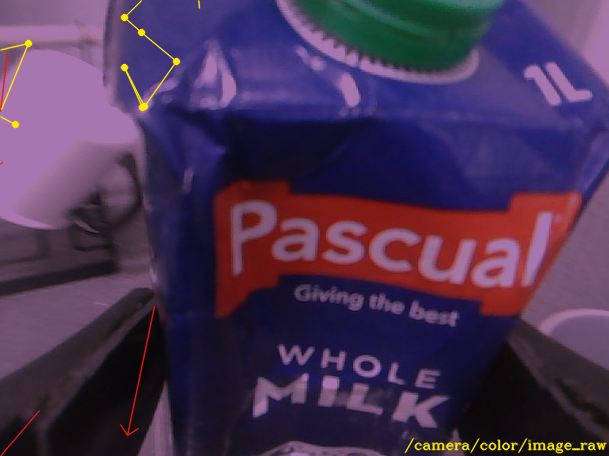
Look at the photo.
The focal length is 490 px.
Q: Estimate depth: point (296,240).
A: 6.3cm
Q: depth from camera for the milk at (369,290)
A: 6.9cm
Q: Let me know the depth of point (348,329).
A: 7.4cm
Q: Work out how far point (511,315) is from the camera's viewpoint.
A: 7.3cm
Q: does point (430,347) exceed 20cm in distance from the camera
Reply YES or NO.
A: NO
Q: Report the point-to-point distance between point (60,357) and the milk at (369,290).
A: 4.7cm
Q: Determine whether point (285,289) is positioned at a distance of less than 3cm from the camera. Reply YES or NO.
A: NO
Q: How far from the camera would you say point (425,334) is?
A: 7.4cm
